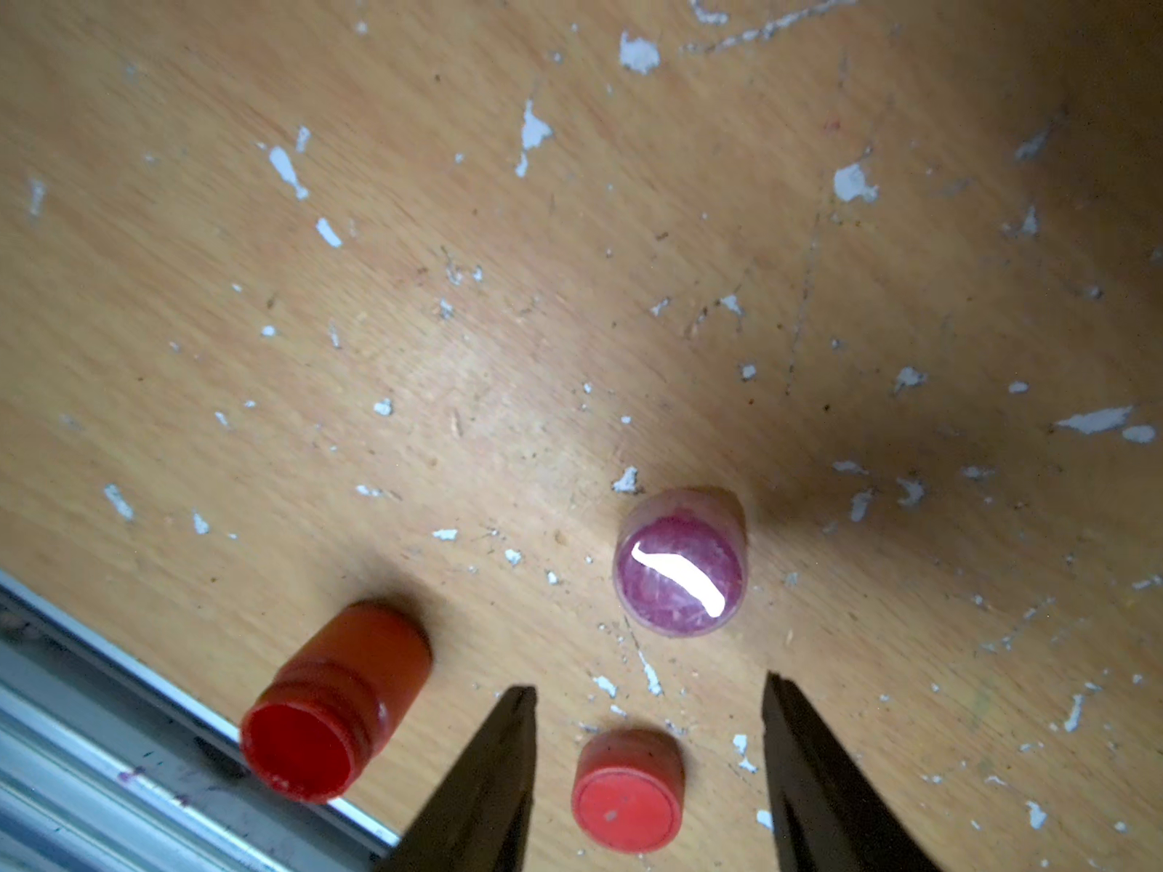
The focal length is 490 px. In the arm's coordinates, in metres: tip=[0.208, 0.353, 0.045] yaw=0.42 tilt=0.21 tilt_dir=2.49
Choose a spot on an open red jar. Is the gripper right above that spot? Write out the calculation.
Open red jar: pixel (339, 718)
Going straight down, the gripper lands at: (650, 625)
Error right in the image ≈ -0.074 m
Error up in the image ≈ -0.021 m
Image right, in the arm's axes = (cos(yaw), sin(yaw)) = (cos(0.42), sin(0.42)) = (0.913, 0.408)
Image up, in the arm's axes = (-sin(yaw), cos(yaw)) = (-0.408, 0.913)
Move = error right · image right + error up · image up = -0.074 · (0.913, 0.408) + (-0.021) · (-0.408, 0.913) = (-0.059, -0.049) m
Target = tip + move = (0.208, 0.353) + (-0.059, -0.049) = (0.149, 0.304) m
Length of the move = √((-0.059)² + (-0.049)²) = 0.077 m
Lined up (within 0.02 m)? 0.077 ≥ 0.02, so no
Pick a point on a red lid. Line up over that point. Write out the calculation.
Red lid: pixel (629, 793)
Going straight down, the gripper lands at: (650, 625)
Error right in the image ≈ -0.006 m
Error up in the image ≈ -0.058 m
Image right, in the arm's axes = (cos(yaw), sin(yaw)) = (cos(0.42), sin(0.42)) = (0.913, 0.408)
Image up, in the arm's axes = (-sin(yaw), cos(yaw)) = (-0.408, 0.913)
Move = error right · image right + error up · image up = -0.006 · (0.913, 0.408) + (-0.058) · (-0.408, 0.913) = (0.018, -0.055) m
Target = tip + move = (0.208, 0.353) + (0.018, -0.055) = (0.226, 0.298) m
Length of the move = √(0.018² + (-0.055)²) = 0.058 m
Lined up to begin with (within 0.02 m)? 0.058 ≥ 0.02, so no
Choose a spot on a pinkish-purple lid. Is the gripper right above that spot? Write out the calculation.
Pinkish-purple lid: pixel (680, 562)
Going straight down, the gripper lands at: (650, 625)
Error right in the image ≈ 0.007 m
Error up in the image ≈ 0.016 m
Image right, in the arm's axes = (cos(yaw), sin(yaw)) = (cos(0.42), sin(0.42)) = (0.913, 0.408)
Image up, in the arm's axes = (-sin(yaw), cos(yaw)) = (-0.408, 0.913)
Move = error right · image right + error up · image up = 0.007 · (0.913, 0.408) + 0.016 · (-0.408, 0.913) = (0.000, 0.017) m
Target = tip + move = (0.208, 0.353) + (0.000, 0.017) = (0.208, 0.370) m
Length of the move = √(0.000² + 0.017²) = 0.017 m
Lined up (within 0.02 m)? 0.017 < 0.02, so yes
